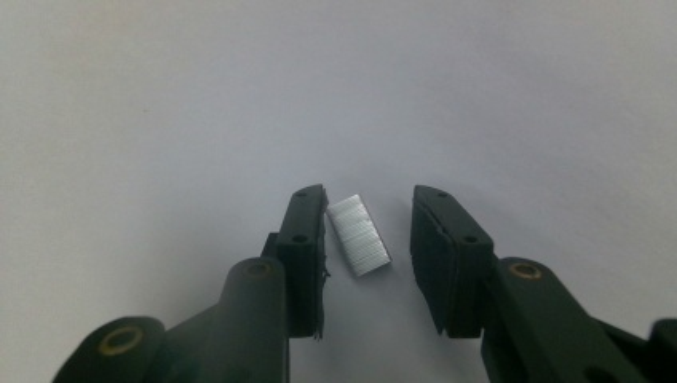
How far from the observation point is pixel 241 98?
0.448 ft

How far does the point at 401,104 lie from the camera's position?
0.13 meters

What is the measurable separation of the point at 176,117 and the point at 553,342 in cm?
14.0

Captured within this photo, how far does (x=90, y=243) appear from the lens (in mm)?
131

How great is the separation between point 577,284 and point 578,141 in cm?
4.9

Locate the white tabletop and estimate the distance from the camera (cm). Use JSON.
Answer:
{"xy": [160, 104], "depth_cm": 14.0}

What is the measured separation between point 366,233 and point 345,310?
26 mm

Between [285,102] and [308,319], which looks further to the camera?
[285,102]

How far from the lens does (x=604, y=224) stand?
0.367ft

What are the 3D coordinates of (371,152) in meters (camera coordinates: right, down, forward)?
(0.012, -0.014, 0.126)

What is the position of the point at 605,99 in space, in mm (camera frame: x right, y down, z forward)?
(95, -32, 122)

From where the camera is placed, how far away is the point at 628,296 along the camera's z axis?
4.18 inches

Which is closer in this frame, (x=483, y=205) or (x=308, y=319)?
(x=308, y=319)

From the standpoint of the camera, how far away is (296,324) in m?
0.07

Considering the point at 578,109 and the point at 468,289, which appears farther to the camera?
the point at 578,109

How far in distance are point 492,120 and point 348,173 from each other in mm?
55

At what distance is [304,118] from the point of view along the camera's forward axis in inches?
5.19

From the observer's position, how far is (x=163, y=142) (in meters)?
0.14
